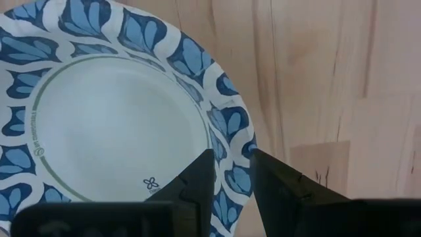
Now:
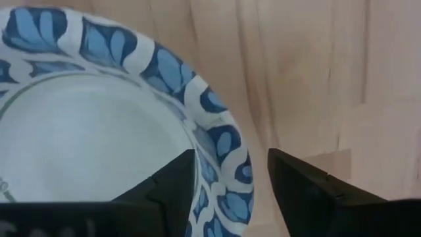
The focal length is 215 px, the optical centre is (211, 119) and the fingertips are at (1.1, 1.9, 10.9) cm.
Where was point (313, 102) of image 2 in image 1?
[317, 93]
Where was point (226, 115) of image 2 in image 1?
[237, 98]
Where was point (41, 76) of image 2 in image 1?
[79, 57]
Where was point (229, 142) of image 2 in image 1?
[238, 122]
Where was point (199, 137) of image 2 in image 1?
[213, 117]
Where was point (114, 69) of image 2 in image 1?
[144, 53]
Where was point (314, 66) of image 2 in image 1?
[320, 59]
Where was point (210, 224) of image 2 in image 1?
[217, 196]
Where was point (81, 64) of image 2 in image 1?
[116, 48]
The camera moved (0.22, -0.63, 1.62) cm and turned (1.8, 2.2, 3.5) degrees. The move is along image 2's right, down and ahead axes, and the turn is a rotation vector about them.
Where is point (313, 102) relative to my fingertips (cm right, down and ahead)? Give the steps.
Same point in image 1: (317, 93)
Lens distortion: small
With the camera's turn undone = (317, 93) rotated by (-1.8, -2.2, -3.5) degrees = (305, 94)
Parallax in x = 305 − 313 = -8 px, too small to triangulate
Depth ≈ 13.7 cm
Right of the camera = (x − centre x) × depth ÷ focal length = (313 − 211) × 13.7 ÷ 215 = 6.5 cm
Down from the camera = (y − centre y) × depth ÷ focal length = (102 − 119) × 13.7 ÷ 215 = -1.1 cm
From the fingertips = (right, down, depth) − fingertips = (6.5, -1.1, 13.7) − (1.1, 1.9, 10.9) = (5.4, -3.0, 2.8) cm
Between the fingers? no
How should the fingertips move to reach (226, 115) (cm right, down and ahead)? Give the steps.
Same point in image 1: (237, 98)
Lens distortion: small
With the camera's turn undone = (237, 98) rotated by (-1.8, -2.2, -3.5) degrees = (227, 104)
Parallax in y = 104 − 115 = -11 px
Pixels from centre = 104 − 119 = -15 px
Depth = (focal length × move down − pixels from centre × move ahead) ÷ parallax = (215 × (-0.63) − (-15) × 1.62) ÷ (-11) = (-135.45 − (-24.3)) ÷ (-11) = -111.15 ÷ (-11) = 10.1 cm
Right of the camera = (x − centre x) × depth ÷ focal length = (226 − 211) × 10.1 ÷ 215 = 0.7 cm
Down from the camera = (y − centre y) × depth ÷ focal length = (115 − 119) × 10.1 ÷ 215 = -0.2 cm
From the fingertips = (right, down, depth) − fingertips = (0.7, -0.2, 10.1) − (1.1, 1.9, 10.9) = (-0.4, -2.1, -0.8) cm
Between the fingers? no
